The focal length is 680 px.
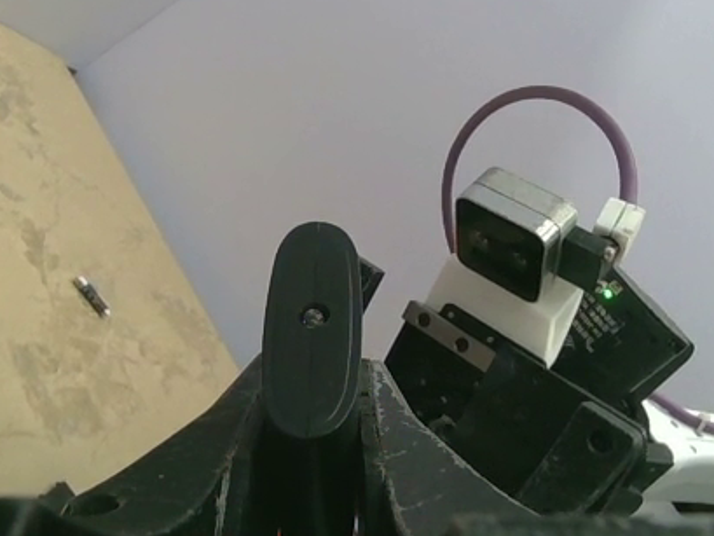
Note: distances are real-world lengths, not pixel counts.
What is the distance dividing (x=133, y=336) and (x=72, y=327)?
9.1cm

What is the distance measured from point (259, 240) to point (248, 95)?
19.6 cm

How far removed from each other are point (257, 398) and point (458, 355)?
0.175m

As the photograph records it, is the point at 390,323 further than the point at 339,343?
Yes

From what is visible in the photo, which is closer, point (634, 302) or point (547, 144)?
point (634, 302)

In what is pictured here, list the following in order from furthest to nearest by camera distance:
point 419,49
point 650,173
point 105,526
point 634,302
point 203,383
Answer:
point 419,49 > point 650,173 > point 203,383 > point 634,302 > point 105,526

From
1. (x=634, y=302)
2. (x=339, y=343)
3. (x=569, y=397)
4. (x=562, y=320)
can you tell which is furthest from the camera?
(x=634, y=302)

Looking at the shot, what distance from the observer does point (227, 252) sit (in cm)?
89.9

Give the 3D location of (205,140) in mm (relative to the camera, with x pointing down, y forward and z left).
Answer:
(-172, 915, 205)

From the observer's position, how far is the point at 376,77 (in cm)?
88.0

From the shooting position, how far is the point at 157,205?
36.11 inches

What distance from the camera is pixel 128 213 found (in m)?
0.808

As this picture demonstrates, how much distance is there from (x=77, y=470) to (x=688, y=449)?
16.09 inches

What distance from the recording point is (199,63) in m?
0.924

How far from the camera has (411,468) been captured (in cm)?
8.7

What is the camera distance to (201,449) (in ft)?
0.302

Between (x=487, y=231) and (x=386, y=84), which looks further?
(x=386, y=84)

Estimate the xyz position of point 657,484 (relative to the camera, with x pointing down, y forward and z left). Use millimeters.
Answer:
(136, 427, -189)

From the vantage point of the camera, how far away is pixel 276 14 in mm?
909

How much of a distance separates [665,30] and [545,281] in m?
0.691

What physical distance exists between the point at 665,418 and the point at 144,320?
491mm

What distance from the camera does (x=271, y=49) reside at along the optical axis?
90.8 cm

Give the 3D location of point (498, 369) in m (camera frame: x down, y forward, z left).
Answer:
(0.039, 0.261, -0.054)
